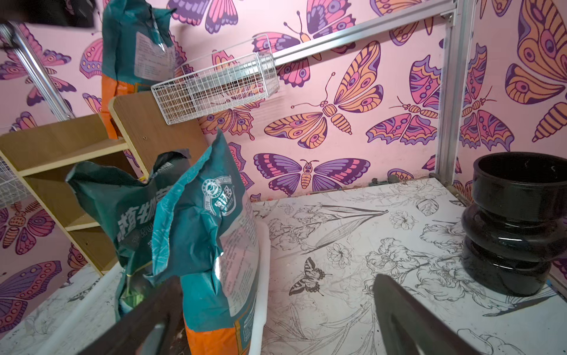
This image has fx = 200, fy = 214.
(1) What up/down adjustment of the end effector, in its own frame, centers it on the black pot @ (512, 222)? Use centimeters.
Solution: down: 8.6 cm
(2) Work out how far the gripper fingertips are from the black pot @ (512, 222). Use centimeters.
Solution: 36.0 cm
